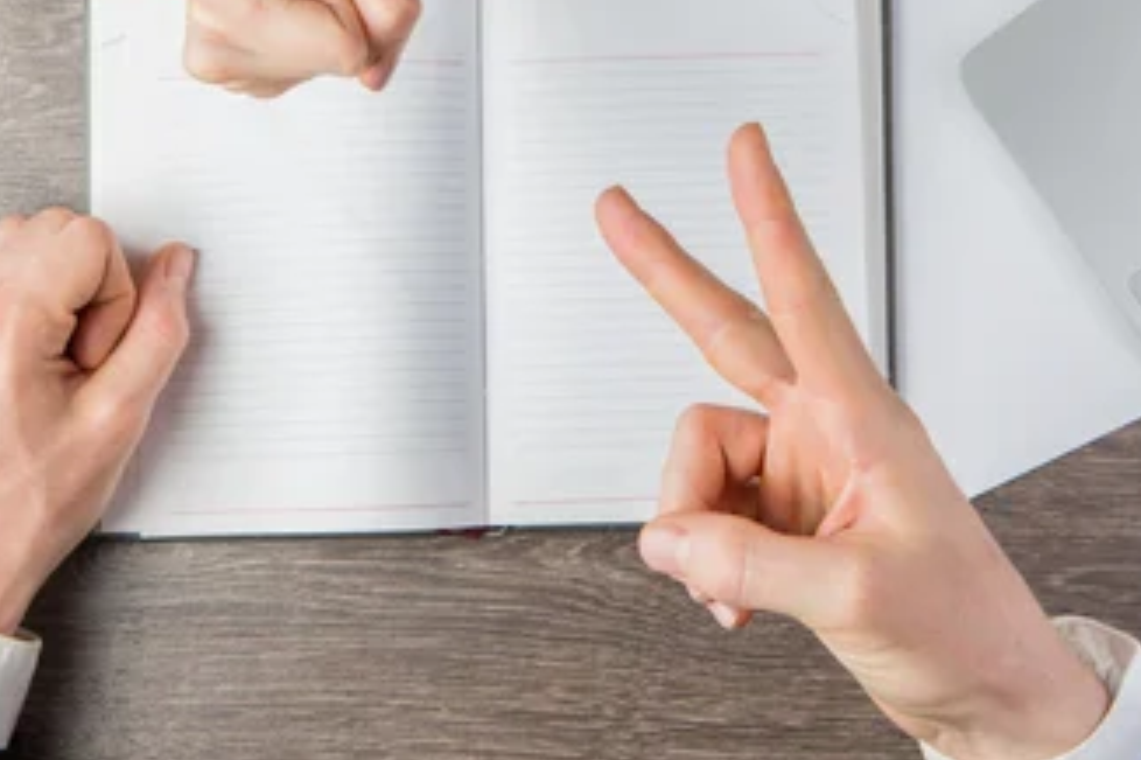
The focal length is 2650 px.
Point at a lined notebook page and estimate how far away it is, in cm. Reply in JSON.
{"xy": [666, 152], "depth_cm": 98.5}
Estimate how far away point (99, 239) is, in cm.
96.2
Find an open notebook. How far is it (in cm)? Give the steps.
Pixel: (474, 243)
Edge pixels: (110, 509), (880, 75)
Apparent size = √((880 - 110)² + (509 - 75)²) = 884 px
Real size ≈ 32.7 cm
Depth = focal length · real size / apparent size = 2650 · 32.7 / 884 = 98.0 cm
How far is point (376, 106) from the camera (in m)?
0.976
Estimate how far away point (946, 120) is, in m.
1.002
